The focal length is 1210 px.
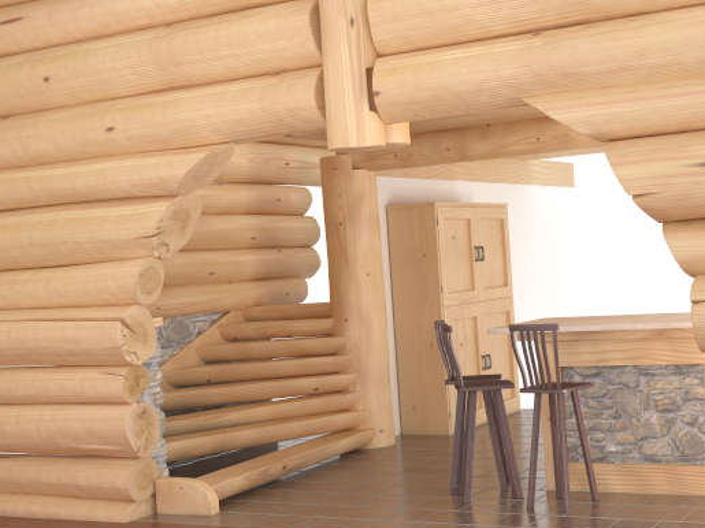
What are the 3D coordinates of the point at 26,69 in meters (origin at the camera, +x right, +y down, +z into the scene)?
(-2.53, -1.52, 9.57)

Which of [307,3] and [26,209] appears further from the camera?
[26,209]

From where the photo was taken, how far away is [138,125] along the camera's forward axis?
9.01 meters

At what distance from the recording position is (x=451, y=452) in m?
11.3

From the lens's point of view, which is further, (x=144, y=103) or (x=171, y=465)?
(x=171, y=465)

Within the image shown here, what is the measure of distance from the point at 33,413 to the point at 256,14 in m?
3.66

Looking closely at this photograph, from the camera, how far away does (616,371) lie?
8.98 m

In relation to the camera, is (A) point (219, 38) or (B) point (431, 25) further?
(A) point (219, 38)

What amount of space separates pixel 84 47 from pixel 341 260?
12.1ft

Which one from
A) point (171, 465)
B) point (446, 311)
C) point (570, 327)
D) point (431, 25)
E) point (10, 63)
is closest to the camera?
point (431, 25)

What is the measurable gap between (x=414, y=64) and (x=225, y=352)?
4961 millimetres

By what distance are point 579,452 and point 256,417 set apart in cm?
332

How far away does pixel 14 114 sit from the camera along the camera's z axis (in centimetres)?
988

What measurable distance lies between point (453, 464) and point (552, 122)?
3.30 metres

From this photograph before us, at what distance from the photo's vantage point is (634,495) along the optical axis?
8.76 meters

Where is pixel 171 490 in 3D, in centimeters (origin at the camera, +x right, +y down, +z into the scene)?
(-138, 174, 935)

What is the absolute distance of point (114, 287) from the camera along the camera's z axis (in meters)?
9.29

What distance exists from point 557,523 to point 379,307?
4.37 meters

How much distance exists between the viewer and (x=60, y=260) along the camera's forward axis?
9.68 m

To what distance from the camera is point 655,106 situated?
7016 millimetres

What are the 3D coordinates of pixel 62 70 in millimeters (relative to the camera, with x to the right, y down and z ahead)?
(-2209, -1477, 9373)

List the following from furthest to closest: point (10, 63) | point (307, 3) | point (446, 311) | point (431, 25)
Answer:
point (446, 311) → point (10, 63) → point (307, 3) → point (431, 25)

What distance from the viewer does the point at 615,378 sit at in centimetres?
895
